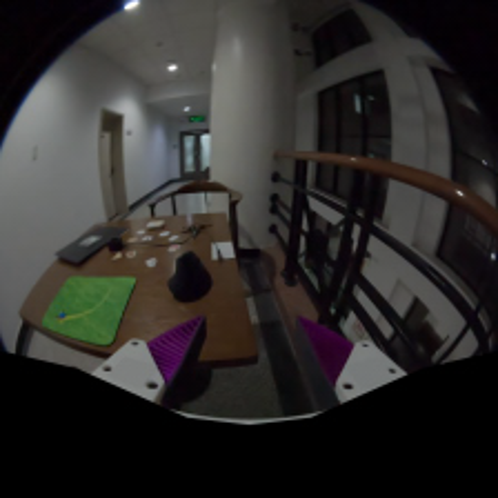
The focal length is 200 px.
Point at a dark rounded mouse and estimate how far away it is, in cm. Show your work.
Position in the image: (192, 279)
Endpoints: (176, 267), (203, 294)
Apparent size = sqrt((203 - 176)^2 + (294 - 267)^2) = 38 px
Real size ≈ 7.5 cm
Distance = focal length * real size / apparent size = 200 * 7.5 / 38 = 39.5 cm
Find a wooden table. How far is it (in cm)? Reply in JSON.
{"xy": [150, 299], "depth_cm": 35.2}
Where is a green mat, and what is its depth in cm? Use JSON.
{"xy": [94, 307], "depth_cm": 29.6}
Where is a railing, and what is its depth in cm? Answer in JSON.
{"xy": [383, 238], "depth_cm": 46.7}
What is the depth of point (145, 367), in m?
0.073
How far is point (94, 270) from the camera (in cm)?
42.0
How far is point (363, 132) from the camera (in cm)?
324.6
